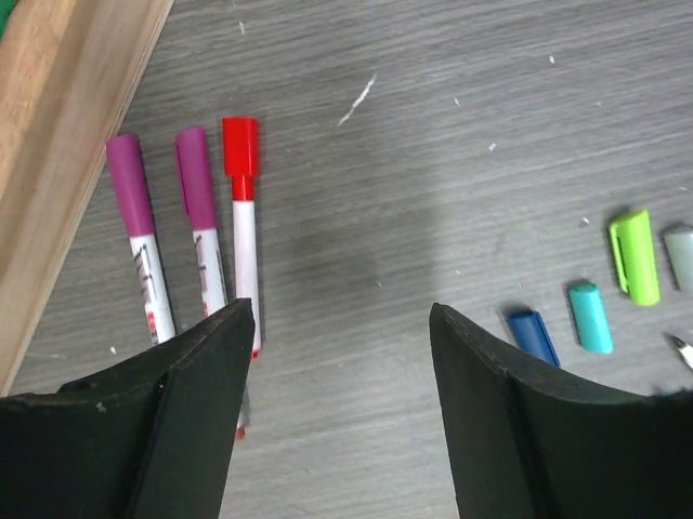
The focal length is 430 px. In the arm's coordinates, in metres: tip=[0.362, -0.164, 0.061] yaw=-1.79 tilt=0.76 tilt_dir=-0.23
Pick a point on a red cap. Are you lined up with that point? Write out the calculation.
Red cap: pixel (242, 130)
Spot straight below the gripper: (340, 286)
Offset right in the image ~ -0.040 m
Offset up in the image ~ 0.066 m
Image right, in the arm's axes = (cos(yaw), sin(yaw)) = (cos(-1.79), sin(-1.79)) = (-0.217, -0.976)
Image up, in the arm's axes = (-sin(yaw), cos(yaw)) = (0.976, -0.217)
Move = offset right * image right + offset up * image up = -0.040 * (-0.217, -0.976) + 0.066 * (0.976, -0.217) = (0.073, 0.025) m
New position = tip + move = (0.362, -0.164) + (0.073, 0.025) = (0.435, -0.139) m
Length of the move = sqrt(0.073**2 + 0.025**2) = 0.077 m
Lined up (within 0.02 m)? 0.077 >= 0.02, so no
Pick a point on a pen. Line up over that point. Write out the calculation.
Pen: pixel (123, 154)
Spot straight below the gripper: (340, 286)
Offset right in the image ~ -0.090 m
Offset up in the image ~ 0.057 m
Image right, in the arm's axes = (cos(yaw), sin(yaw)) = (cos(-1.79), sin(-1.79)) = (-0.217, -0.976)
Image up, in the arm's axes = (-sin(yaw), cos(yaw)) = (0.976, -0.217)
Move = offset right * image right + offset up * image up = -0.090 * (-0.217, -0.976) + 0.057 * (0.976, -0.217) = (0.075, 0.075) m
New position = tip + move = (0.362, -0.164) + (0.075, 0.075) = (0.437, -0.089) m
Length of the move = sqrt(0.075**2 + 0.075**2) = 0.106 m
Lined up already (within 0.02 m)? 0.106 >= 0.02, so no
